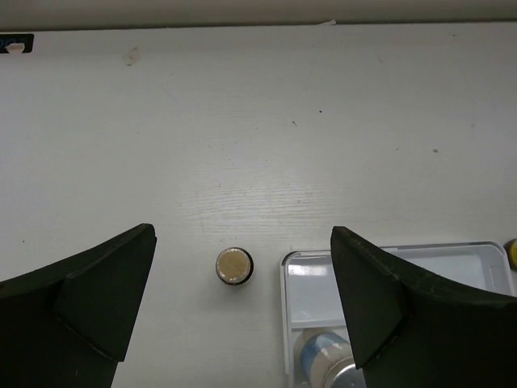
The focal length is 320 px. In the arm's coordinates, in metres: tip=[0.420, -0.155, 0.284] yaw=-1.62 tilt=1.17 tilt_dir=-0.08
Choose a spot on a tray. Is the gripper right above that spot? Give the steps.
Tray: at (477, 264)
Spot straight below the gripper: (237, 257)
Gap right in the picture ≈ 0.312 m
Gap up in the picture ≈ 0.007 m, after correcting for the viewing angle (in raw pixels, the point is below the landing spot)
Picture right, in the arm's axes = (cos(yaw), sin(yaw)) = (cos(-1.62), sin(-1.62)) = (-0.049, -0.999)
Picture up, in the arm's axes = (-sin(yaw), cos(yaw)) = (0.999, -0.049)
Move = gap right × picture right + gap up × picture up = 0.312 × (-0.049, -0.999) + 0.007 × (0.999, -0.049) = (-0.008, -0.312) m
Goal = tip + move = (0.420, -0.155) + (-0.008, -0.312) = (0.412, -0.467) m
Distance to move = √((-0.008)² + (-0.312)²) = 0.312 m
Lined up (within 0.02 m)? 0.312 ≥ 0.02, so no
